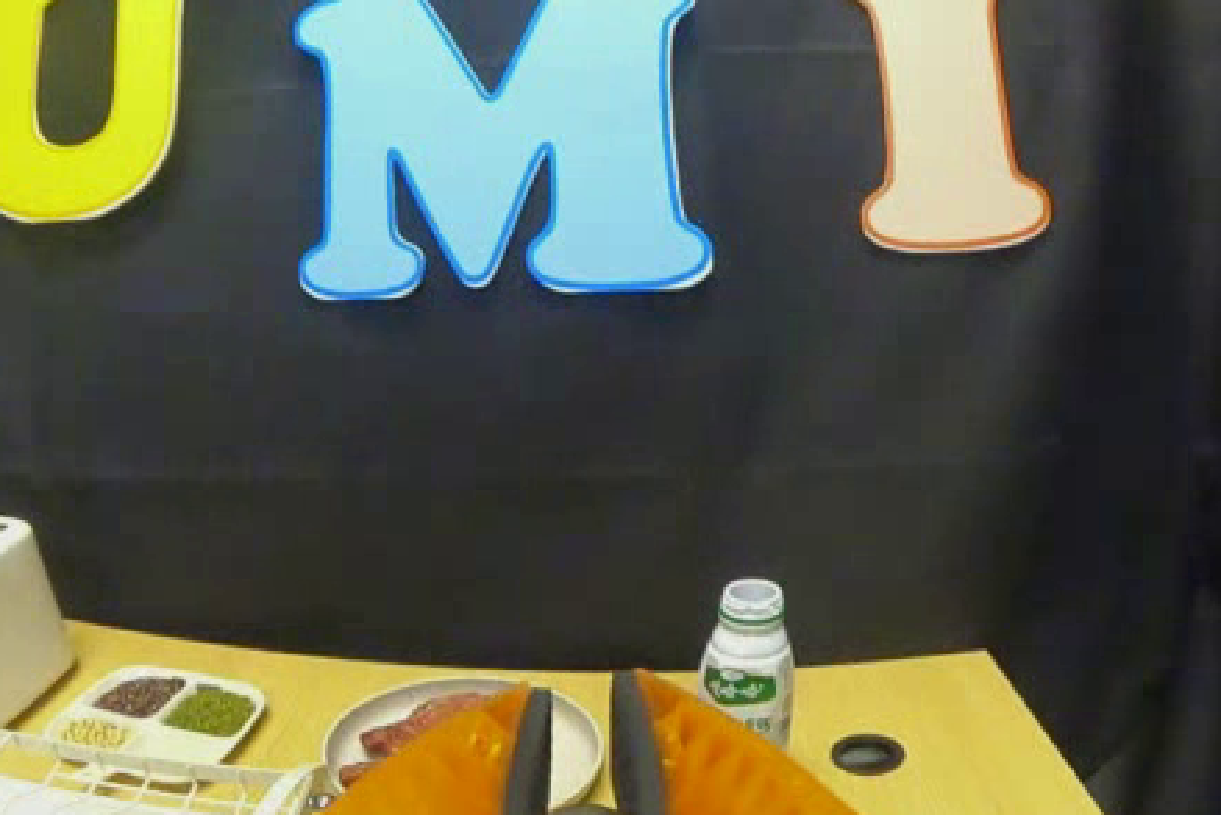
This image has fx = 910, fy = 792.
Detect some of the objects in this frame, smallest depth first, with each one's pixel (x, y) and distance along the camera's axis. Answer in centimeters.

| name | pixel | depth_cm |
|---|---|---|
| white bottle | [749, 663] | 48.8 |
| white divided tray | [146, 744] | 55.1 |

